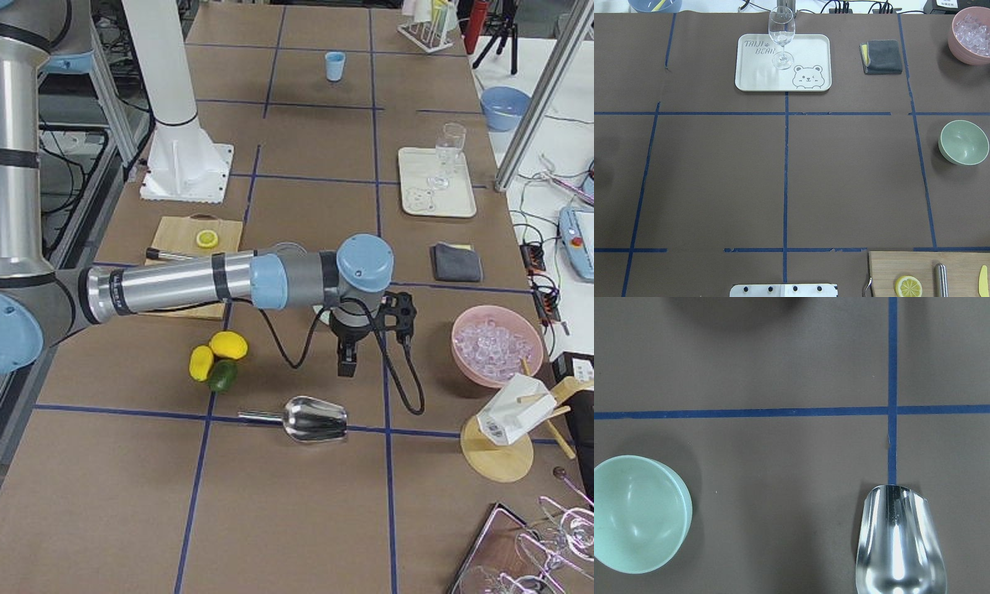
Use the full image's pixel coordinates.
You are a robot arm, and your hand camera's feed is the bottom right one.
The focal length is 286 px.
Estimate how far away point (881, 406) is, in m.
0.346
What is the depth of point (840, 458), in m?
0.353
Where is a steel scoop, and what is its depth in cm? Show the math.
Position in the image: (900, 545)
Edges: (859, 539), (938, 539)
Size in the image = 938 - 859 = 79 px
True size ≈ 9.0 cm
Depth = focal length · true size / size in the image = 286 · 9.0 / 79 = 32.6 cm
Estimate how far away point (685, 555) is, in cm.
37.9
